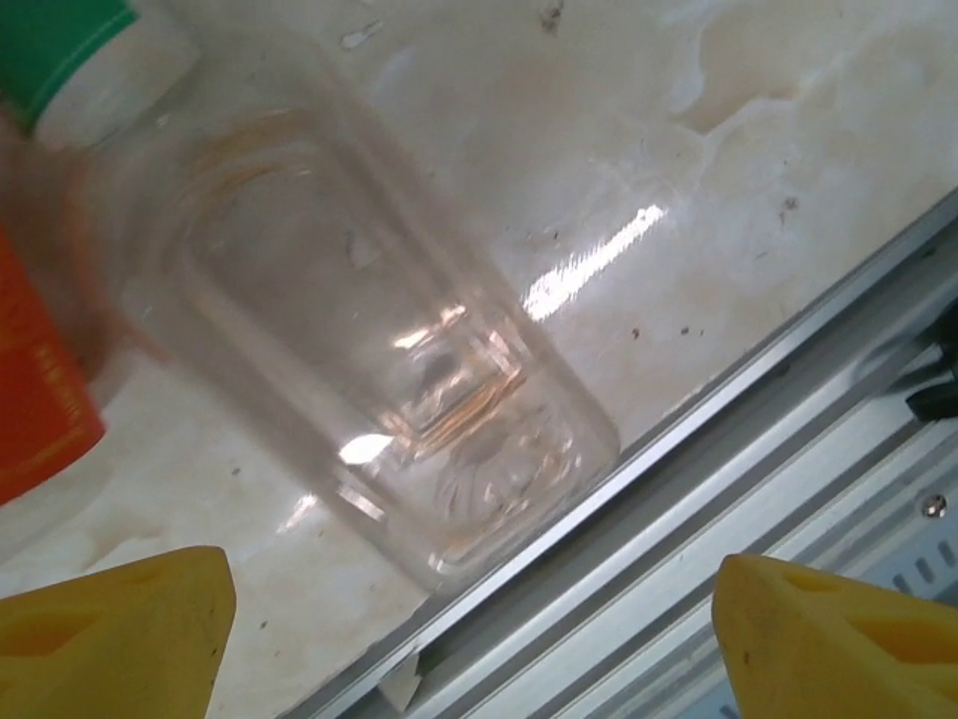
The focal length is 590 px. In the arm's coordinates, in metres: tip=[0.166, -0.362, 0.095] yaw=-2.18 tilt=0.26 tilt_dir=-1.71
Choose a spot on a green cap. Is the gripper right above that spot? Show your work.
Green cap: pixel (48, 36)
Where the gripper would land: (408, 395)
Error right in the image: about -0.057 m
Error up in the image: about 0.080 m
Image right, in the arm's axes = (cos(yaw), sin(yaw)) = (cos(-2.18), sin(-2.18)) = (-0.572, -0.820)
Image up, in the arm's axes = (-sin(yaw), cos(yaw)) = (0.820, -0.572)
Move = error right * image right + error up * image up = -0.057 * (-0.572, -0.820) + 0.080 * (0.820, -0.572) = (0.098, 0.001) m
Goal = tip + move = (0.166, -0.362) + (0.098, 0.001) = (0.264, -0.361) m
Length of the move = sqrt(0.098^2 + 0.001^2) = 0.098 m
Lined up (within 0.02 m)? 0.098 >= 0.02, so no
